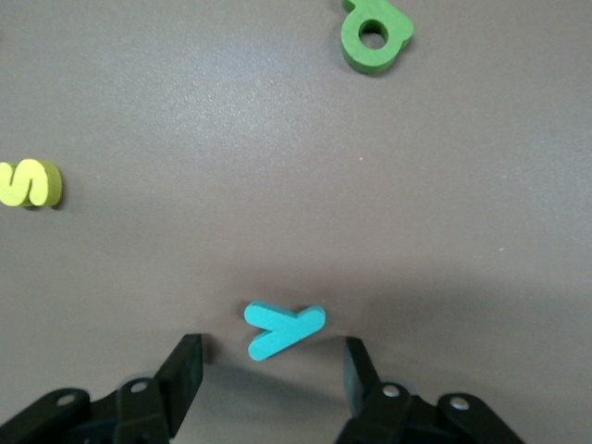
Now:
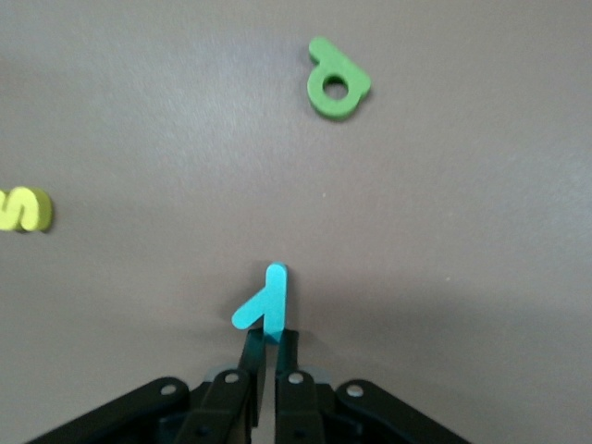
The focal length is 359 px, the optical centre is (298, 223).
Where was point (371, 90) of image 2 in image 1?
[413, 36]
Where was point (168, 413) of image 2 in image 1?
on the gripper
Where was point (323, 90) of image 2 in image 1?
[359, 39]
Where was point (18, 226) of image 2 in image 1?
[27, 201]
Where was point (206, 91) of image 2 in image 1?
[227, 46]
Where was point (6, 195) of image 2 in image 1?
[14, 169]
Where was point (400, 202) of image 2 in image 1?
[446, 164]
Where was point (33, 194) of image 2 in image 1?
[42, 167]
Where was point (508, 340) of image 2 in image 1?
[571, 317]
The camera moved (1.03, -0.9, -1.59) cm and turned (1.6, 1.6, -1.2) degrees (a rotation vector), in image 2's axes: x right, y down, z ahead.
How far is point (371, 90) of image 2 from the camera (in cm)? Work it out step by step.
Same point in image 1: (413, 36)
Lens distortion: small
With the camera's turn undone = (413, 36) rotated by (-1.6, -1.6, 1.2) degrees = (404, 52)
Shift in y = 52 − 90 = -38 px
Pixels from centre = 52 − 223 = -171 px
Depth = (focal length × move down − pixels from centre × move ahead) ÷ shift = (359 × (-0.9) − (-171) × (-1.59)) ÷ (-38) = (-323.1 − 271.89) ÷ (-38) = -594.99 ÷ (-38) = 15.7 cm
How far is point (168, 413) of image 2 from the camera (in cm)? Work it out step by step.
Same point in image 1: it moves with the camera, so can't triangulate
Depth ≈ 10.3 cm
